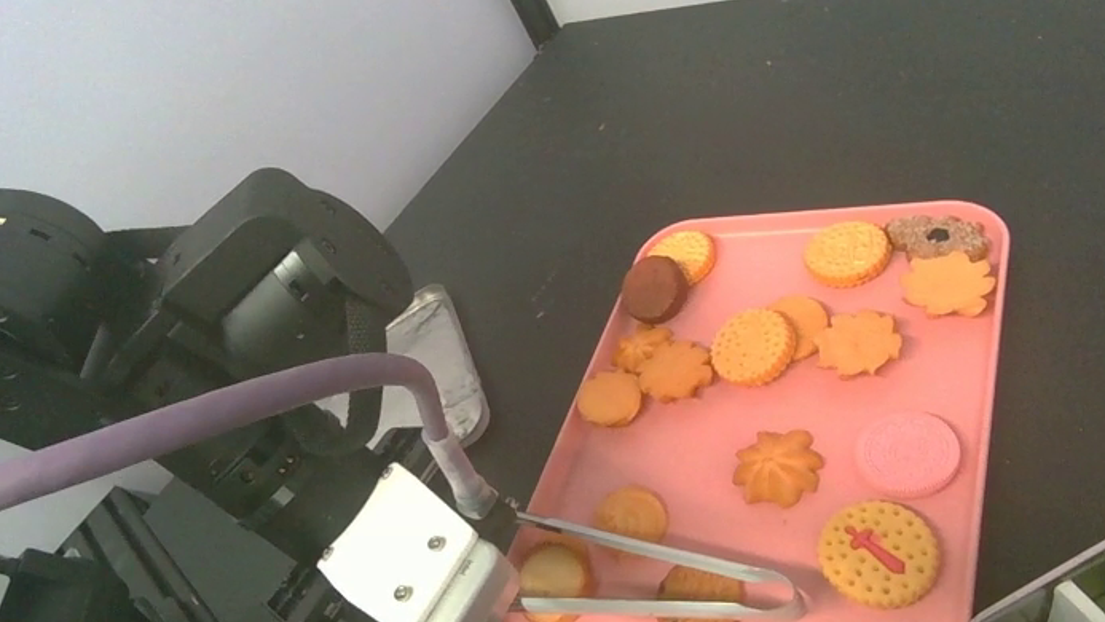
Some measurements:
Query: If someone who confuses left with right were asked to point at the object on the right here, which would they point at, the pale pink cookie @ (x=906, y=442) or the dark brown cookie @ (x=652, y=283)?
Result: the dark brown cookie
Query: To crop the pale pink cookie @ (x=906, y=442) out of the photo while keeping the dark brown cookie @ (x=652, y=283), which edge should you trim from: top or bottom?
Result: bottom
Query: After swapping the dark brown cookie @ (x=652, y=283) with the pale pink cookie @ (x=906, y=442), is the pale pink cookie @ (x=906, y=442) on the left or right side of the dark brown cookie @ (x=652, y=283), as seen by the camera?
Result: left
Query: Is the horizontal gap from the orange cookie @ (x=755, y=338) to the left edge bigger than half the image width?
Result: yes
